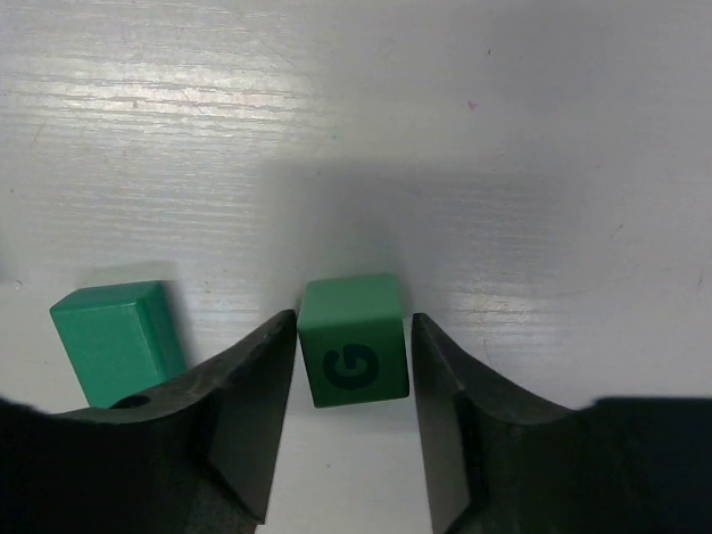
[request] how far away is the table @ (507,132) from the camera in this shot
(in mm)
[reply] approximately 134 mm
[request] Estimate the camera's range to pixel (352,495). (in mm)
[reply] approximately 187 mm
[request] I want to know how far pixel (172,417) is from the camera. (in mm)
[reply] approximately 64 mm
